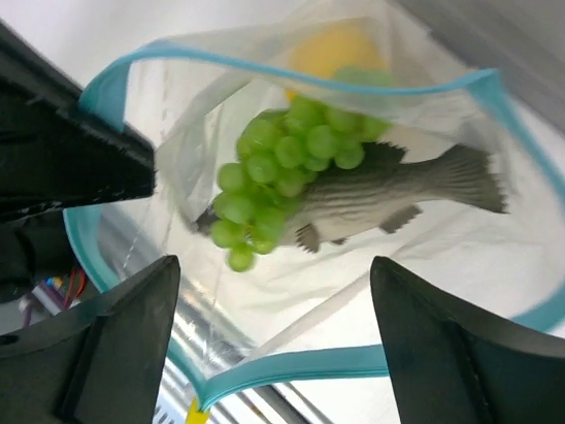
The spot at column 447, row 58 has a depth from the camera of 33 cm.
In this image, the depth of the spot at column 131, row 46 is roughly 42 cm.
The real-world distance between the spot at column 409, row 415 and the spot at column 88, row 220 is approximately 11 cm.
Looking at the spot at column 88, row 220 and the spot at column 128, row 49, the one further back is the spot at column 128, row 49.
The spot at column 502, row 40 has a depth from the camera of 31 cm.
